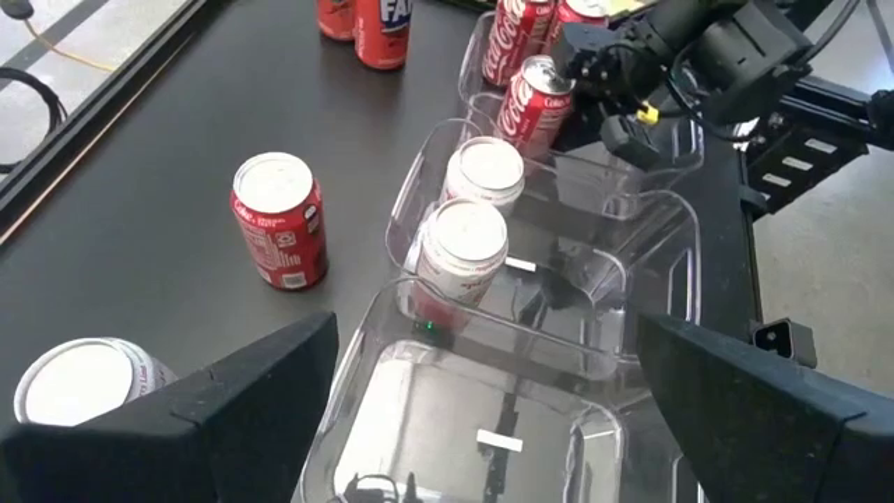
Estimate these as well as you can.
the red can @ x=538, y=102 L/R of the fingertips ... right
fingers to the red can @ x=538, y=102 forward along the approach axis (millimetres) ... 347
